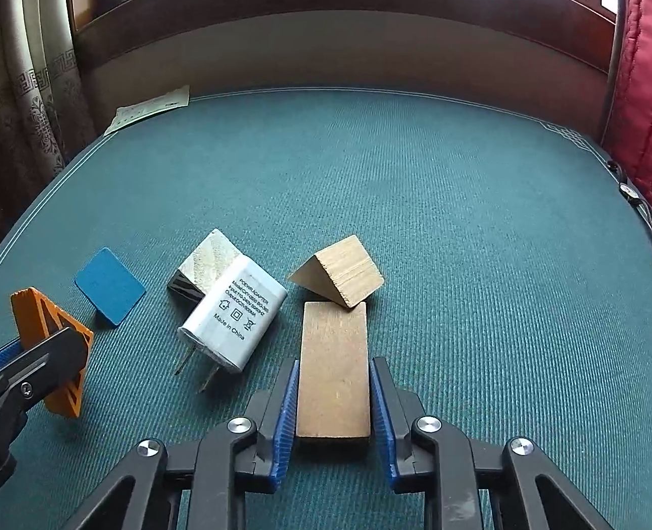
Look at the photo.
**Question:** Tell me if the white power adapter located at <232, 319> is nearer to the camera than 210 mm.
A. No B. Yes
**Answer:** B

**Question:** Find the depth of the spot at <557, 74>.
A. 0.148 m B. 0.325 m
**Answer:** B

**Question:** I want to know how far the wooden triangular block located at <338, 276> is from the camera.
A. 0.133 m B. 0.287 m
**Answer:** A

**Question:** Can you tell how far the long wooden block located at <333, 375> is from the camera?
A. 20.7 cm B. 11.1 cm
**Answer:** B

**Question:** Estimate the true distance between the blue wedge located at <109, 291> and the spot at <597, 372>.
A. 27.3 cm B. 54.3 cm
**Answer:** A

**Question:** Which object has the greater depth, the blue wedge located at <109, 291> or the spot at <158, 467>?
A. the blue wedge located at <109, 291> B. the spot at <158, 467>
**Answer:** A

